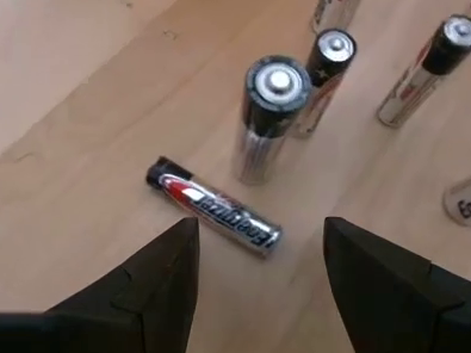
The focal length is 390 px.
Query: Operator question: how far should I jog the arm left/right and up/down to center on the dark battery located at (334, 47)?
Result: 1 inch right / 2 inches up.
Query: What distance is the dark battery located at (334, 47) from the camera at?
Result: Roughly 4 inches.
